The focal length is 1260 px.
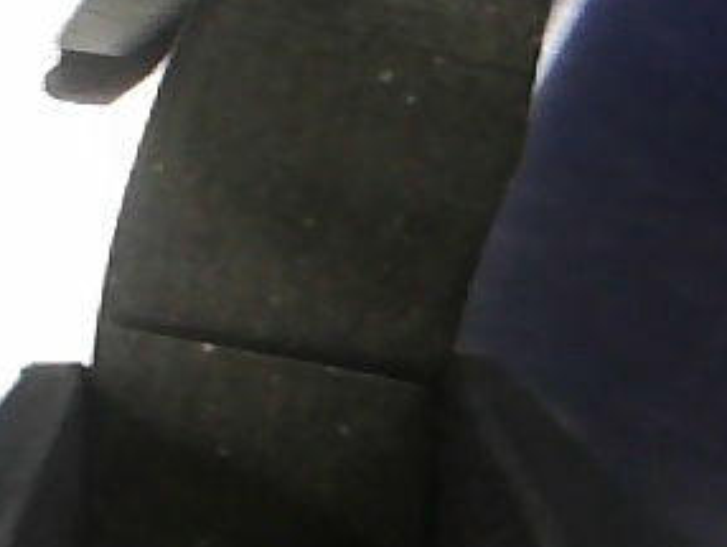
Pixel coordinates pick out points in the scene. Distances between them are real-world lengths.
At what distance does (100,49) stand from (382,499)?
321mm

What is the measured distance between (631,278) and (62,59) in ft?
0.65

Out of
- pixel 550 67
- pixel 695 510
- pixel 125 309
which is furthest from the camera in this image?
pixel 550 67

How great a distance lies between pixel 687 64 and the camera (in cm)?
44.3

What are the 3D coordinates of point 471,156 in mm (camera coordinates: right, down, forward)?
(10, -11, 121)

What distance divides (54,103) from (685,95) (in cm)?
21.2

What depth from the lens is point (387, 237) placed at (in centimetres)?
12.2

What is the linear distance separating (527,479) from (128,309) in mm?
42

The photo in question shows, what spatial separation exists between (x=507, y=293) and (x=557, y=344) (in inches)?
0.82

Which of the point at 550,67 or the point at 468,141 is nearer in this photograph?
the point at 468,141

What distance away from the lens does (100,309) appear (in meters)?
0.12

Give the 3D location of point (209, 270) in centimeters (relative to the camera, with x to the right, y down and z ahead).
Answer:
(-1.5, 0.0, 12.2)

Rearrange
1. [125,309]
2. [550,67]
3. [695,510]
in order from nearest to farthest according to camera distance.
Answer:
[125,309]
[695,510]
[550,67]

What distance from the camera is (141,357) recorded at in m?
0.12

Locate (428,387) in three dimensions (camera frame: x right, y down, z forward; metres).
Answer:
(0.006, 0.011, 0.120)

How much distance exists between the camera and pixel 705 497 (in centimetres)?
34.8

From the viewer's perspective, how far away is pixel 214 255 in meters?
0.12

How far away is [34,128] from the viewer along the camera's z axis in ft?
1.29

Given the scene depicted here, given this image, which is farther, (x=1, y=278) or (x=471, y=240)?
(x=1, y=278)

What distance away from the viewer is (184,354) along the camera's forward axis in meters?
0.12

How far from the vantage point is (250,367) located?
12.1 cm

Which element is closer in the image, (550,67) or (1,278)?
(1,278)

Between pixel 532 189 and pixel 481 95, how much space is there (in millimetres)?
285
